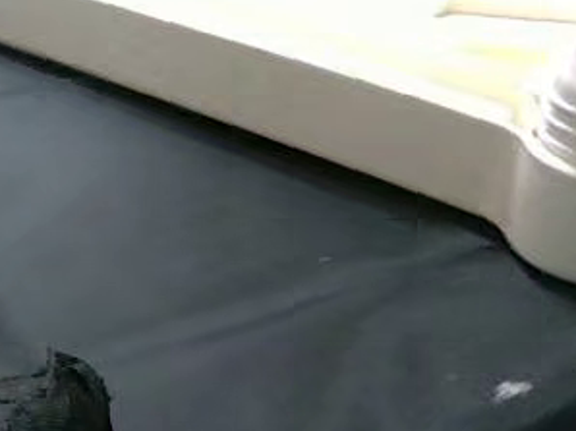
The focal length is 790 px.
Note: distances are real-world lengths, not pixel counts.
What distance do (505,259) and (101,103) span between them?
18.5 cm

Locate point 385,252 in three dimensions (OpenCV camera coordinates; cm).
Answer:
(3.2, 1.2, 25.7)

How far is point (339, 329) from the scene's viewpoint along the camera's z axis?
22.3cm

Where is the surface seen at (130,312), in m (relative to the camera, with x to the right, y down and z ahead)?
(-0.046, 0.028, 0.226)

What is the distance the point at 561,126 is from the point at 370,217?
74 millimetres

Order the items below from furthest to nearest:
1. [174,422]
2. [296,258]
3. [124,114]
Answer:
1. [124,114]
2. [296,258]
3. [174,422]

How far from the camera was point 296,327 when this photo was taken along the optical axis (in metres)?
0.223

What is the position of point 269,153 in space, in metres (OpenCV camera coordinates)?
(-0.008, -0.023, 0.309)

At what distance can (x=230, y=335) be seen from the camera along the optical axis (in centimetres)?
21.9

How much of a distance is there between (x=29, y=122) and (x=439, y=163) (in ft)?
0.551

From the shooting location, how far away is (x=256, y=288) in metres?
0.238

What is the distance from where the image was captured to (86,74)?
1.214 feet

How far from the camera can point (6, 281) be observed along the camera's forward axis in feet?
0.772

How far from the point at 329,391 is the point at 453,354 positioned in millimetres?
39

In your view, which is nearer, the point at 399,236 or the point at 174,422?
the point at 174,422

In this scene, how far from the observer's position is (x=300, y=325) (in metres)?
0.224

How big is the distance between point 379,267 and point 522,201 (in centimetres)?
4.9

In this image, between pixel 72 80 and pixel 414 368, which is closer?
pixel 414 368

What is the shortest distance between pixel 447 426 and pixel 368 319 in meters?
0.045

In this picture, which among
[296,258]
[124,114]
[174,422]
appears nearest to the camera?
[174,422]

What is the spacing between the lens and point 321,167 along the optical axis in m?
0.302

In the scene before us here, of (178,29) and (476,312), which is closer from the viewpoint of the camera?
(476,312)

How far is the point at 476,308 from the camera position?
23.5 cm
